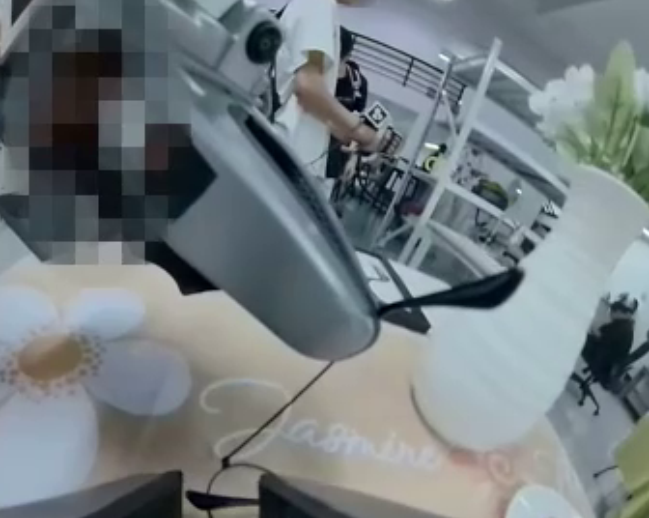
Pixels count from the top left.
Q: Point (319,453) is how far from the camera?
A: 0.148m.
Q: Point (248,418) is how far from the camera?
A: 0.147m.
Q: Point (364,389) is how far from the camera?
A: 0.217m.
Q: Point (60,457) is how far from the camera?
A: 0.074m.
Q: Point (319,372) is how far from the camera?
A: 0.213m.
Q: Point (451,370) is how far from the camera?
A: 0.197m.
